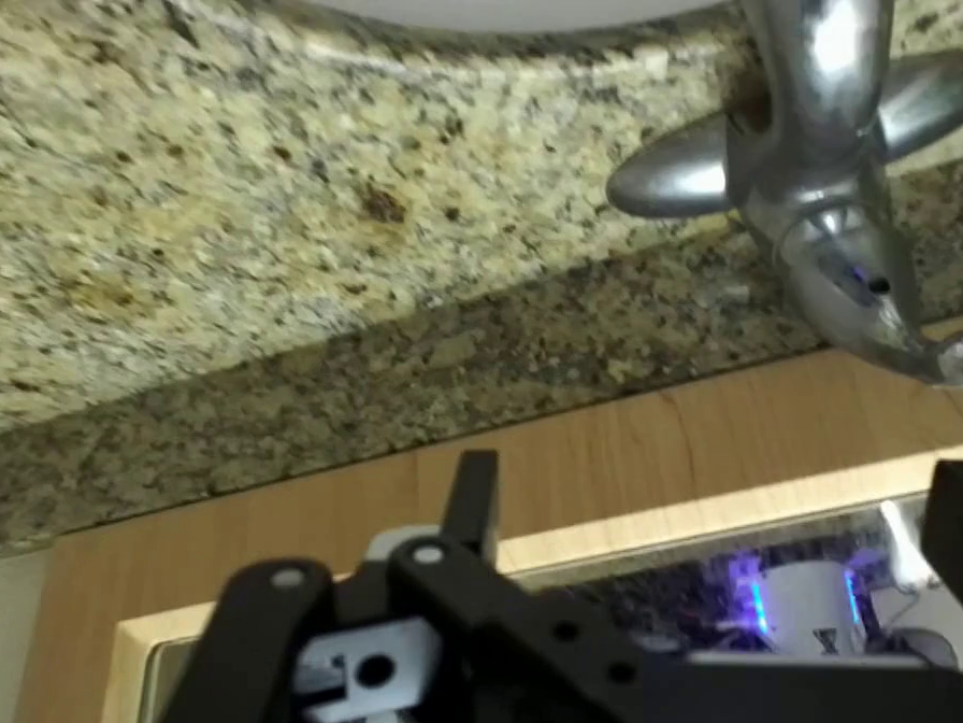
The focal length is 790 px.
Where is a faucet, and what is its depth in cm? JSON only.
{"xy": [786, 162], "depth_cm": 25.8}
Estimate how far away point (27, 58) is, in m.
0.263
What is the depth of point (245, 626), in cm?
9.7
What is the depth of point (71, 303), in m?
0.374
